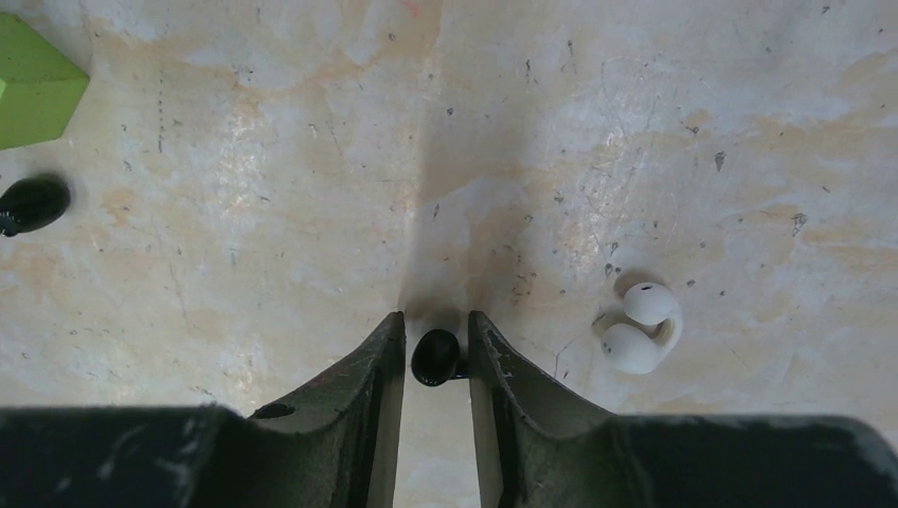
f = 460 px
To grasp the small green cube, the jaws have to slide left.
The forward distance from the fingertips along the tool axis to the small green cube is 3.3 centimeters.
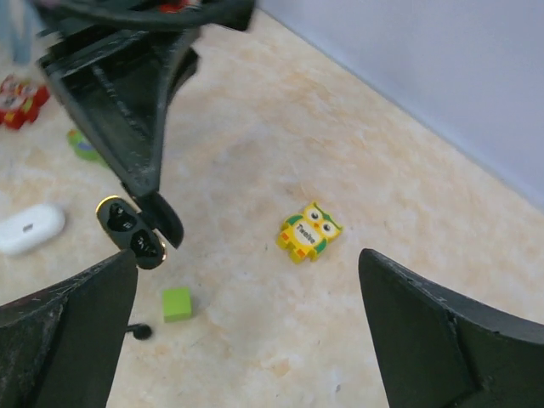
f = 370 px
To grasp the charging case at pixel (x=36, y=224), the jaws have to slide left.
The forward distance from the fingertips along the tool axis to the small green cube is 7.6 centimeters.
